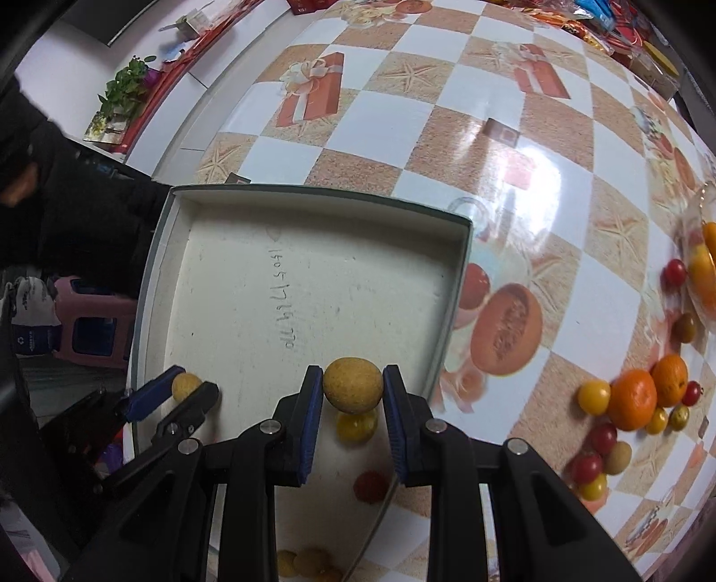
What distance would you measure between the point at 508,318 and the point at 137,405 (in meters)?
0.234

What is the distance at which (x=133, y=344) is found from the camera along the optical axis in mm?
166

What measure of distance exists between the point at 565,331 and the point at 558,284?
0.028 meters

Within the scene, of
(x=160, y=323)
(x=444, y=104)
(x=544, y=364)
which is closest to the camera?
(x=544, y=364)

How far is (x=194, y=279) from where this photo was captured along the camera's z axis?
0.620 feet

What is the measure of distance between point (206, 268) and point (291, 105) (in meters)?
0.153

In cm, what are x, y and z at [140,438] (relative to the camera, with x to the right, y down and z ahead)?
(-19.6, 12.3, 17.7)

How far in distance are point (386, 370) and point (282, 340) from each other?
0.076m

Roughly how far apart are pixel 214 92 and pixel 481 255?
1621 mm

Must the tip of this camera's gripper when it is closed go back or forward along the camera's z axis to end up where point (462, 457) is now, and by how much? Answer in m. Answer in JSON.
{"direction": "back", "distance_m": 0.068}

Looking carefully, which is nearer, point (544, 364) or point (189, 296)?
point (544, 364)

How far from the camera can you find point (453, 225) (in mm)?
123

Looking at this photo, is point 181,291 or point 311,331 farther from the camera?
point 181,291

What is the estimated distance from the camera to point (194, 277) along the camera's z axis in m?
0.189

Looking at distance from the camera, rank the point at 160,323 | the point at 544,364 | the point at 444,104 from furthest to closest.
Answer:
the point at 160,323, the point at 444,104, the point at 544,364

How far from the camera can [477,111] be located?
0.484ft

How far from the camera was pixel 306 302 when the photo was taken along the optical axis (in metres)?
0.163

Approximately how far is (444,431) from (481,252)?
0.108m

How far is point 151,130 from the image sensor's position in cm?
83.1

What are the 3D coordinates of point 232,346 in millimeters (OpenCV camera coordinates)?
(-82, 28, 175)

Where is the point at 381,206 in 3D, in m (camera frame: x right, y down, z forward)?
(0.015, -0.049, 0.131)

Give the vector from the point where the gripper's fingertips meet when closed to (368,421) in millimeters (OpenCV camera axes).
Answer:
(8, 23, 4)

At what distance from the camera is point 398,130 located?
0.533 ft

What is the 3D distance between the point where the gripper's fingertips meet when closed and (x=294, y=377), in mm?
49

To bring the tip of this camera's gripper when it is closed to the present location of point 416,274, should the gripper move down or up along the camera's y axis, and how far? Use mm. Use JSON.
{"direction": "up", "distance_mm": 54}

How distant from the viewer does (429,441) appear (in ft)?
0.233

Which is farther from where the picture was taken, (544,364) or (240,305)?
(240,305)
